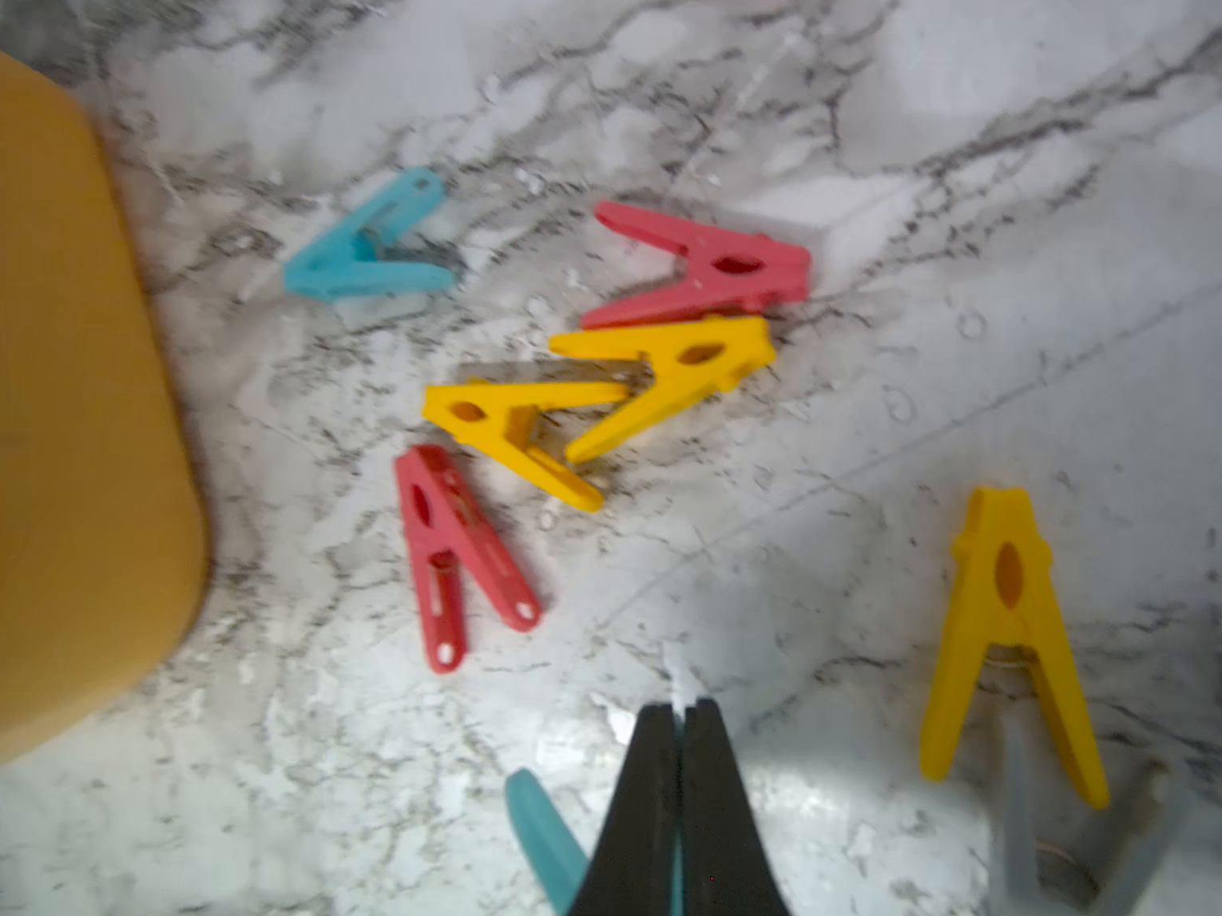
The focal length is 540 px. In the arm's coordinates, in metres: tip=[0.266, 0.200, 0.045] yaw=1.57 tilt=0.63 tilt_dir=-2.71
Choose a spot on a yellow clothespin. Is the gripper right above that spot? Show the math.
Yellow clothespin: pixel (1002, 608)
Going straight down, the gripper lands at: (722, 677)
Gap right in the image ≈ 0.057 m
Gap up in the image ≈ 0.020 m
Image right, in the arm's axes = (cos(yaw), sin(yaw)) = (cos(1.57), sin(1.57)) = (0.001, 1.000)
Image up, in the arm's axes = (-sin(yaw), cos(yaw)) = (-1.000, 0.001)
Move = gap right × image right + gap up × image up = 0.057 × (0.001, 1.000) + 0.020 × (-1.000, 0.001) = (-0.020, 0.057) m
New position = tip + move = (0.266, 0.200) + (-0.020, 0.057) = (0.246, 0.257) m
Distance to move = √((-0.020)² + 0.057²) = 0.060 m
Lined up (within 0.02 m)? 0.060 ≥ 0.02, so no
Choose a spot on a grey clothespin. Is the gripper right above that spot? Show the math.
Grey clothespin: pixel (1124, 838)
Going straight down, the gripper lands at: (722, 677)
Gap right in the image ≈ 0.079 m
Gap up in the image ≈ -0.020 m
Image right, in the arm's axes = (cos(yaw), sin(yaw)) = (cos(1.57), sin(1.57)) = (0.001, 1.000)
Image up, in the arm's axes = (-sin(yaw), cos(yaw)) = (-1.000, 0.001)
Move = gap right × image right + gap up × image up = 0.079 × (0.001, 1.000) + (-0.020) × (-1.000, 0.001) = (0.020, 0.079) m
New position = tip + move = (0.266, 0.200) + (0.020, 0.079) = (0.286, 0.279) m
Distance to move = √(0.020² + 0.079²) = 0.081 m
Lined up (within 0.02 m)? 0.081 ≥ 0.02, so no
